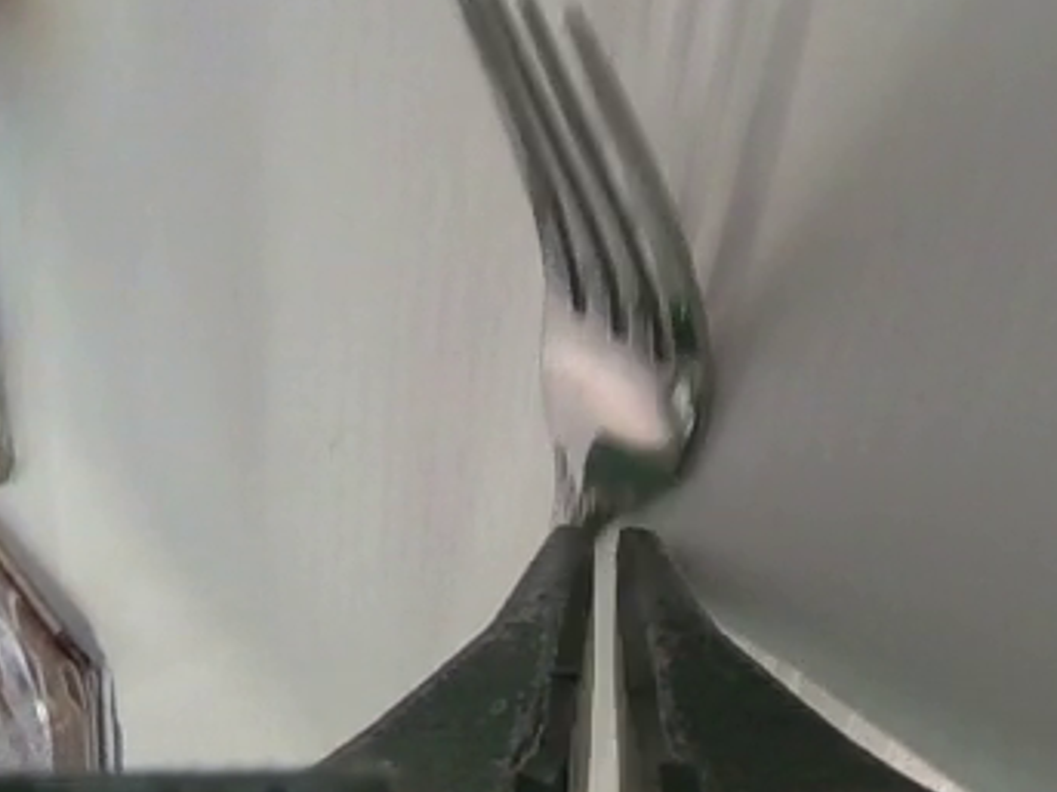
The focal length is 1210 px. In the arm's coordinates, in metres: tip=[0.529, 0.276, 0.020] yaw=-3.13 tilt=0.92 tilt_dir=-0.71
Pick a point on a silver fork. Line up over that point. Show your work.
Silver fork: pixel (624, 352)
Going straight down, the gripper lands at: (625, 537)
Error right in the image: about 0.002 m
Error up in the image: about 0.026 m
Image right, in the arm's axes = (cos(yaw), sin(yaw)) = (cos(-3.13), sin(-3.13)) = (-1.000, -0.012)
Image up, in the arm's axes = (-sin(yaw), cos(yaw)) = (0.012, -1.000)
Move = error right * image right + error up * image up = 0.002 * (-1.000, -0.012) + 0.026 * (0.012, -1.000) = (-0.002, -0.026) m
Target = tip + move = (0.529, 0.276) + (-0.002, -0.026) = (0.527, 0.250) m
Distance to move = sqrt((-0.002)^2 + (-0.026)^2) = 0.026 m
Already lined up (within 0.02 m)? 0.026 >= 0.02, so no
